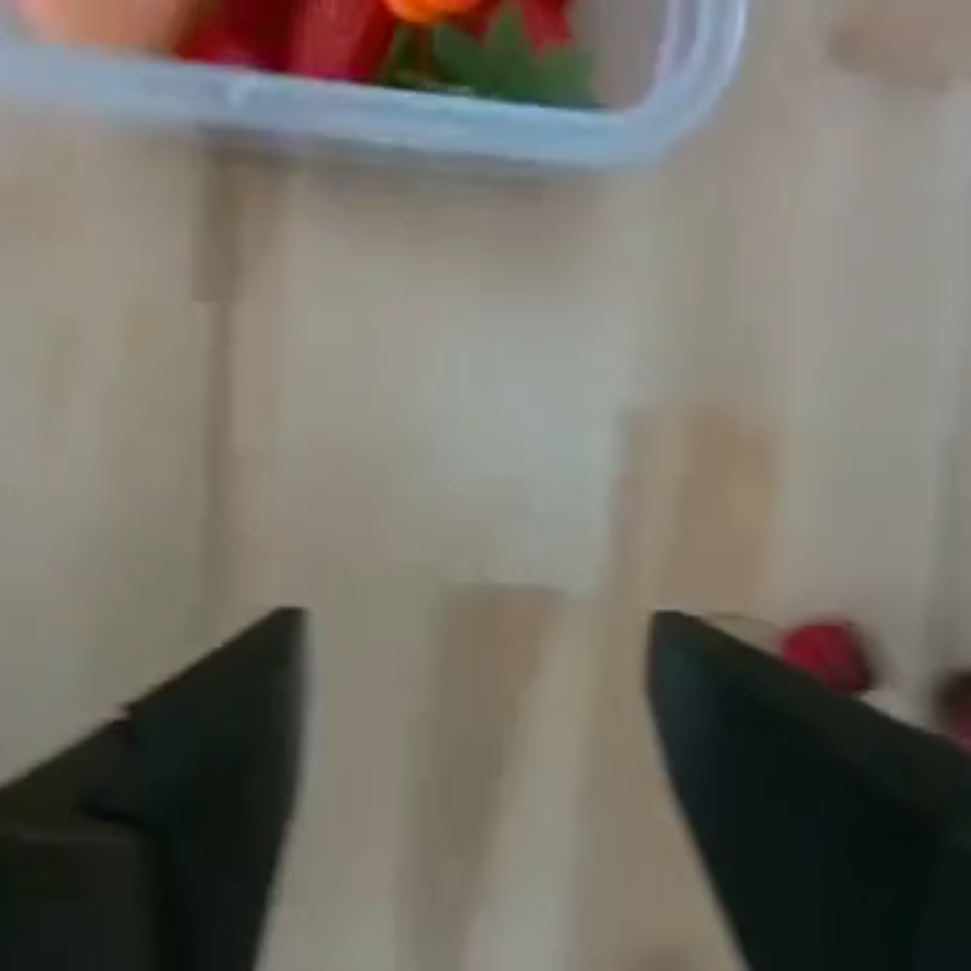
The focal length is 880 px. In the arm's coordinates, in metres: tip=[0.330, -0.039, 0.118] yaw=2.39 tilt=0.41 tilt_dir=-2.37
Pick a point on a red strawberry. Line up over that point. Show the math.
Red strawberry: at (330, 44)
Where the gripper would land: (434, 592)
Error right in the picture ≈ -0.025 m
Error up in the picture ≈ 0.130 m
Picture right, in the arm's axes = (cos(yaw), sin(yaw)) = (cos(2.39), sin(2.39)) = (-0.731, 0.683)
Picture up, in the arm's axes = (-sin(yaw), cos(yaw)) = (-0.683, -0.731)
Move = error right * picture right + error up * picture up = -0.025 * (-0.731, 0.683) + 0.130 * (-0.683, -0.731) = (-0.071, -0.112) m
New position = tip + move = (0.330, -0.039) + (-0.071, -0.112) = (0.259, -0.151) m
Distance to move = sqrt((-0.071)^2 + (-0.112)^2) = 0.133 m
Already lined up (within 0.02 m)? 0.133 >= 0.02, so no
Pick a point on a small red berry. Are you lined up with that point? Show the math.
Small red berry: at (821, 645)
Where the gripper would land: (434, 592)
Error right in the picture ≈ 0.105 m
Error up in the picture ≈ -0.016 m
Picture right, in the arm's axes = (cos(yaw), sin(yaw)) = (cos(2.39), sin(2.39)) = (-0.731, 0.683)
Picture up, in the arm's axes = (-sin(yaw), cos(yaw)) = (-0.683, -0.731)
Move = error right * picture right + error up * picture up = 0.105 * (-0.731, 0.683) + (-0.016) * (-0.683, -0.731) = (-0.066, 0.083) m
New position = tip + move = (0.330, -0.039) + (-0.066, 0.083) = (0.264, 0.044) m
Distance to move = sqrt((-0.066)^2 + 0.083^2) = 0.106 m
Lined up (within 0.02 m)? 0.106 >= 0.02, so no
